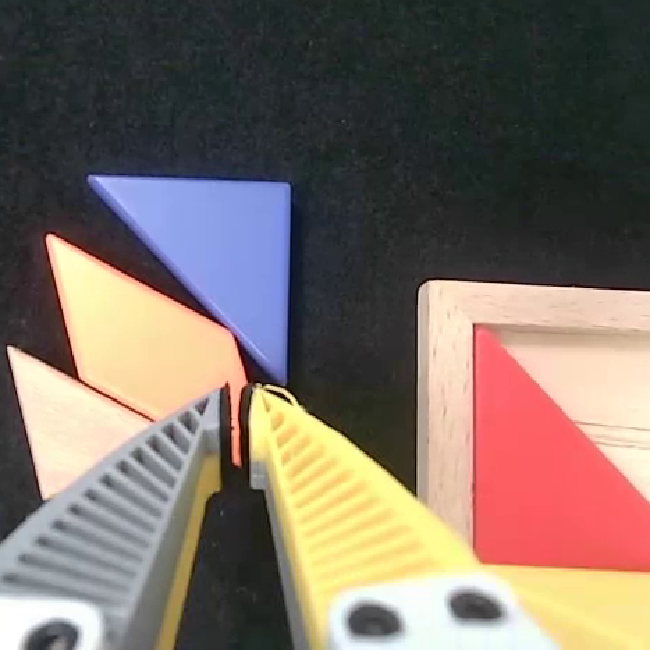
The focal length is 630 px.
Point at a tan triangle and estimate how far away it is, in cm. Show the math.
Location: (75, 426)
Endpoints: (34, 465), (79, 383)
Apparent span = sqrt((79 - 34)^2 + (465 - 383)^2) = 94 px
Physical span: about 2.0 cm
Distance = focal length * physical span / apparent span = 630 * 2.0 / 94 = 13.4 cm
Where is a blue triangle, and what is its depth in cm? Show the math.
Location: (222, 233)
Endpoints: (182, 283), (286, 184)
Apparent span = sqrt((286 - 182)^2 + (283 - 184)^2) = 144 px
Physical span: about 3.3 cm
Distance = focal length * physical span / apparent span = 630 * 3.3 / 144 = 14.4 cm
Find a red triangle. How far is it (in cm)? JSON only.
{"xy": [556, 504], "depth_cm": 13.5}
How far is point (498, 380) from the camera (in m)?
0.141
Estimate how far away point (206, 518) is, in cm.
14.1
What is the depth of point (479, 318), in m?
0.145
